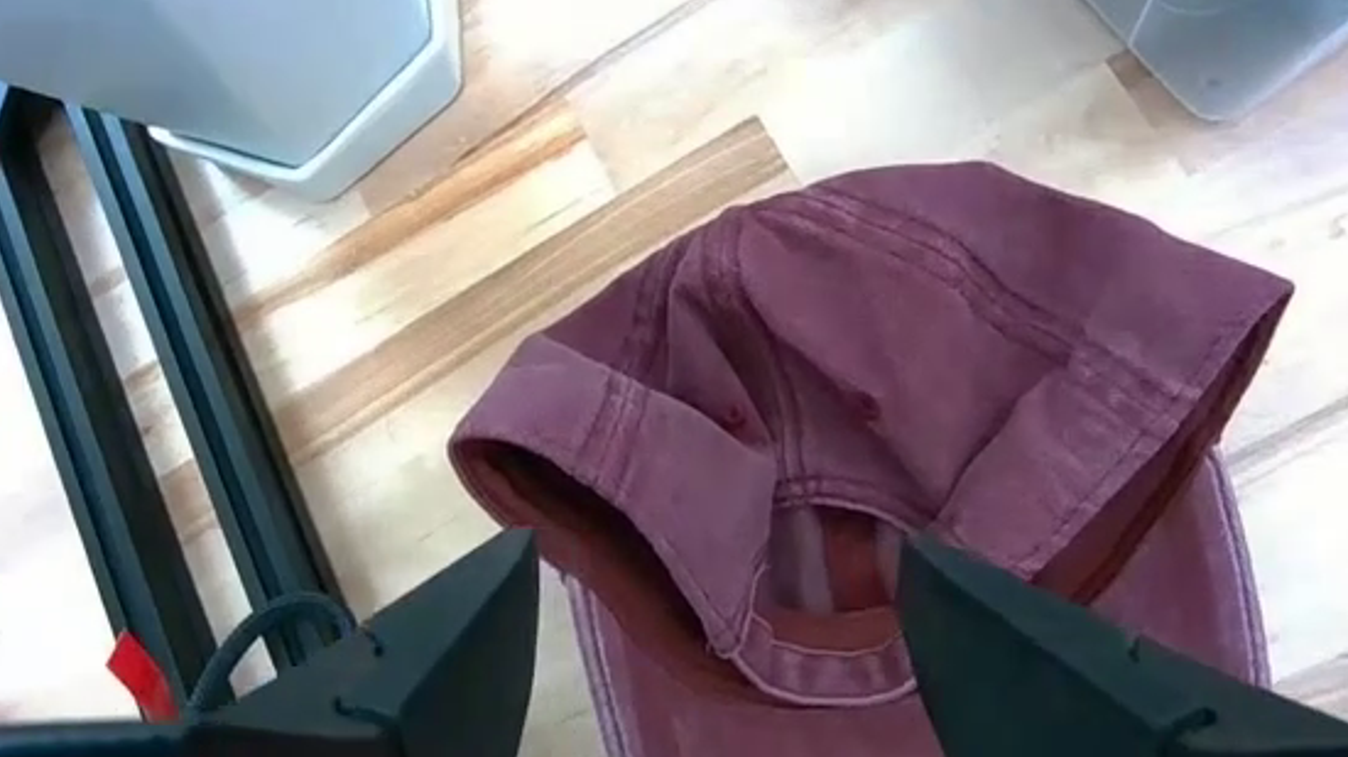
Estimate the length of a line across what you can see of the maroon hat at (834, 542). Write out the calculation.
Physical size ≈ 17.3 cm
Edge pixels: (587, 661), (1270, 335)
Size in pixels = √((1270 - 587)² + (661 - 335)²) = 757 px
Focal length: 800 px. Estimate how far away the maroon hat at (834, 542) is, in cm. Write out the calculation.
Distance from the camera = focal length × physical size / size in pixels = 800 × 17.3 / 757 = 18.3 cm
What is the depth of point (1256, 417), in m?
0.220
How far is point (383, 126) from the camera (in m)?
0.277
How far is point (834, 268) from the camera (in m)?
0.205
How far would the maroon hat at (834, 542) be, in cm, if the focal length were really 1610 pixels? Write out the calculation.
Distance from the camera = focal length × physical size / size in pixels = 1610 × 17.3 / 757 = 36.8 cm
